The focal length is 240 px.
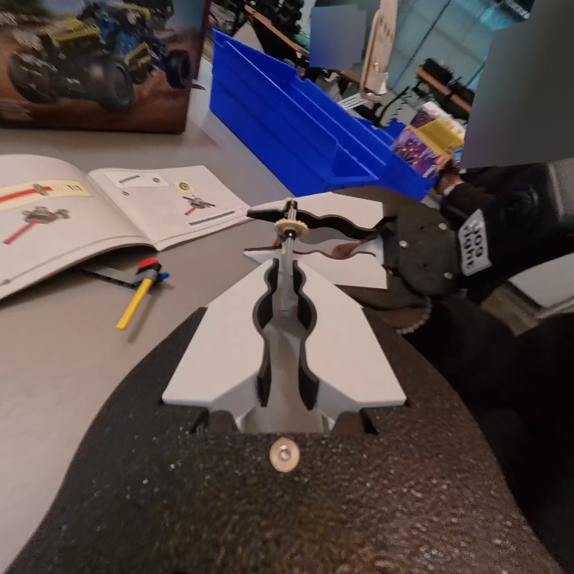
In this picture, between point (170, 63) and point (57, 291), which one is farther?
point (170, 63)

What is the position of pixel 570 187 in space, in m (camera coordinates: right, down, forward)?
(0.126, -0.044, 0.109)

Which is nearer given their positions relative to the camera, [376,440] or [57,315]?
[376,440]

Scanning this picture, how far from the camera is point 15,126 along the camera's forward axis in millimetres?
219

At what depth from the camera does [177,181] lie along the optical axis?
278 millimetres

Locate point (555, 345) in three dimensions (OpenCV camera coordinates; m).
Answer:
(0.244, 0.054, 0.222)

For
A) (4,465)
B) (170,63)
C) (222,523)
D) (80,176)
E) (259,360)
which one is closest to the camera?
(222,523)

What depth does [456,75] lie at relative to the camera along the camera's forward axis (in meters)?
4.366

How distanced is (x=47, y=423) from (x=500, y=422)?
1.091 feet

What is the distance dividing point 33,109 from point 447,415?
0.365 metres

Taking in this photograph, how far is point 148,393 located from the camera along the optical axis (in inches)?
2.56

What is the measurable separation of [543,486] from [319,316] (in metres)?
0.231

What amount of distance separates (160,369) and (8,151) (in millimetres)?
272

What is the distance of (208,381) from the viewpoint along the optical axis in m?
0.069

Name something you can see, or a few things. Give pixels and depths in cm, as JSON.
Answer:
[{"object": "open book", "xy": [106, 211], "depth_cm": 19.1}, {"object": "tabletop", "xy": [59, 358], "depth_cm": 13.8}, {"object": "yellow stick", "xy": [136, 300], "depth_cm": 15.8}, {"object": "thin rod", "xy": [287, 245], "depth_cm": 14.9}]

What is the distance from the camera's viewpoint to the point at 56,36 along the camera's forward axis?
19.8cm

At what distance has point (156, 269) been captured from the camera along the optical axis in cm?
17.8

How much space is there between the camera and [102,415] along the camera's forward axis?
60mm
